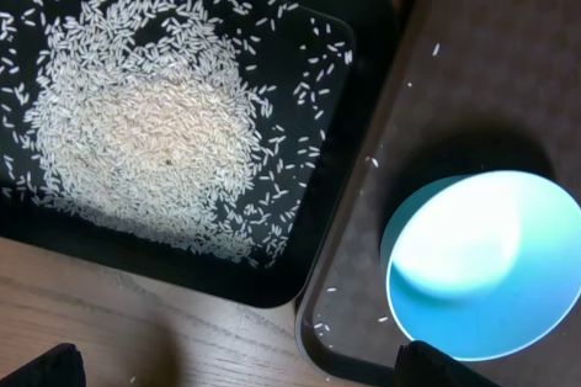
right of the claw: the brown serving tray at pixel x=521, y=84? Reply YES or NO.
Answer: YES.
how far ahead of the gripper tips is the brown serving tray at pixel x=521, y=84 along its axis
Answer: Roughly 0.190 metres.
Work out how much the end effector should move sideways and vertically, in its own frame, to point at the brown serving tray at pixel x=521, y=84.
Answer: Right: 0.178 metres; up: 0.041 metres.
